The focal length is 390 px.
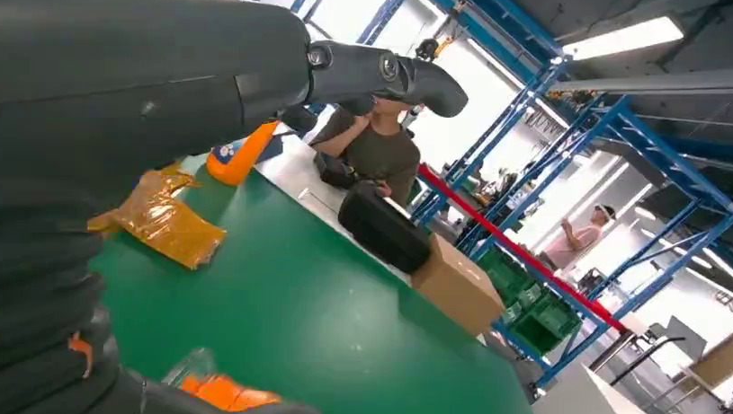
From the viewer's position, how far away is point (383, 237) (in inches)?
37.74

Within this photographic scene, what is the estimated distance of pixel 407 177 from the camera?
151.8 centimetres

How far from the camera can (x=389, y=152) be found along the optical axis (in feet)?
4.791

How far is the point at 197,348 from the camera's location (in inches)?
15.68
